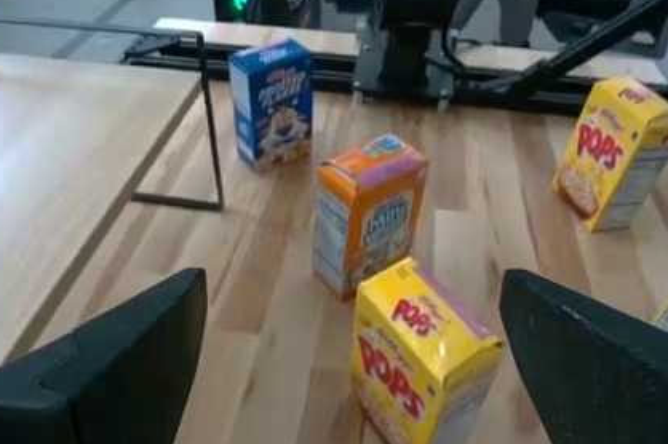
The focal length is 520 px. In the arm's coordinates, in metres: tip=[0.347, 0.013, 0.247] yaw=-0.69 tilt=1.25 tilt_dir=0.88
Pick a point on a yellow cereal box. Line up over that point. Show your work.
Yellow cereal box: pixel (425, 352)
Going straight down, the gripper lands: below the picture
Offset right in the picture ≈ 0.043 m
Offset up in the picture ≈ 0.080 m
Picture right, in the arm's axes = (cos(yaw), sin(yaw)) = (cos(-0.69), sin(-0.69)) = (0.771, -0.637)
Picture up, in the arm's axes = (-sin(yaw), cos(yaw)) = (0.637, 0.771)
Move = offset right × picture right + offset up × picture up = 0.043 × (0.771, -0.637) + 0.080 × (0.637, 0.771) = (0.084, 0.034) m
New position = tip + move = (0.347, 0.013) + (0.084, 0.034) = (0.431, 0.047) m
Distance to move = √(0.084² + 0.034²) = 0.091 m
Lined up before moving (within 0.02 m)? 0.091 ≥ 0.02, so no
